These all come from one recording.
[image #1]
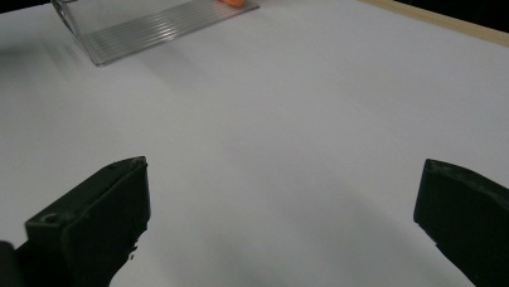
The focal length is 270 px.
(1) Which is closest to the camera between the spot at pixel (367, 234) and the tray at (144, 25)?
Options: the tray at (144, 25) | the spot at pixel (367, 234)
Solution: the spot at pixel (367, 234)
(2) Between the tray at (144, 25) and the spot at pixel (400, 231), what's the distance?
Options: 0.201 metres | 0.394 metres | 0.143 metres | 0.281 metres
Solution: 0.394 metres
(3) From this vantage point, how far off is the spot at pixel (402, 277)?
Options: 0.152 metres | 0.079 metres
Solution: 0.152 metres
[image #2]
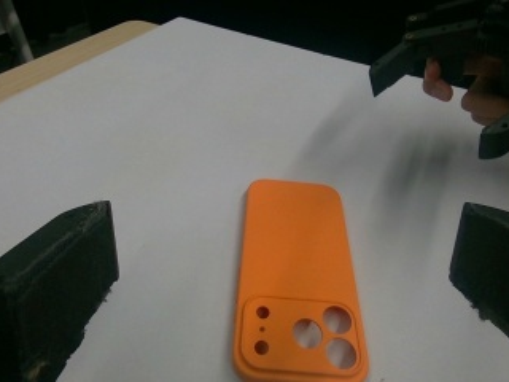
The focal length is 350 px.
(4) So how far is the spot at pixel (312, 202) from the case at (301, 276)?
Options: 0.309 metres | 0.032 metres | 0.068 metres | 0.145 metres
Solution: 0.068 metres
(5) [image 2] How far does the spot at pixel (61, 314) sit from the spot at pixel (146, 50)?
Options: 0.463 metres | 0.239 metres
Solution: 0.463 metres
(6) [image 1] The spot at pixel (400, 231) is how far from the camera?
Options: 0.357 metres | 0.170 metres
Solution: 0.170 metres
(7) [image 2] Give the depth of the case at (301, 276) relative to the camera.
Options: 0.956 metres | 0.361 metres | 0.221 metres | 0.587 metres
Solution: 0.221 metres
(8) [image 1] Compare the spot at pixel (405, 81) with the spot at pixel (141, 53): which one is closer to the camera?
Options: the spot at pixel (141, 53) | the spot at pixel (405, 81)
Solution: the spot at pixel (405, 81)
